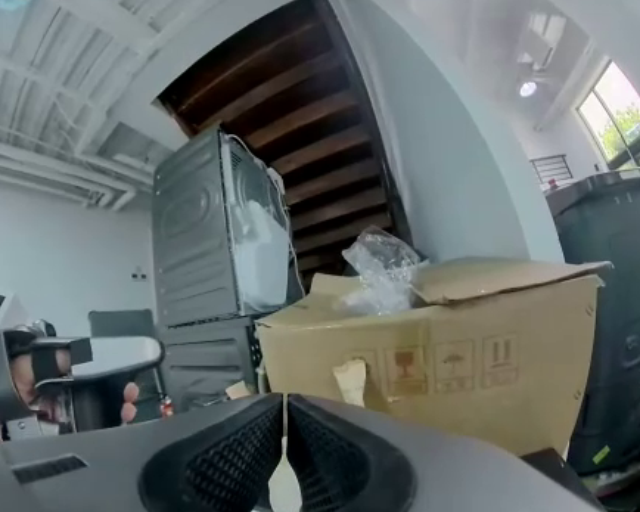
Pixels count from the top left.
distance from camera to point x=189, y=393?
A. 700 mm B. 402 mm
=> A
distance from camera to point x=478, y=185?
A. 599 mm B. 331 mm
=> A
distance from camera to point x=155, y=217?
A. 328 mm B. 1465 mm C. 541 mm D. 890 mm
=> D
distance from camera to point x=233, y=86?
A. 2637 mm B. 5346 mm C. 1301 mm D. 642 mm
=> C
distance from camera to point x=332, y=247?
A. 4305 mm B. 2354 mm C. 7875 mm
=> B
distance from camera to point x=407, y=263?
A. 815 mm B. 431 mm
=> B
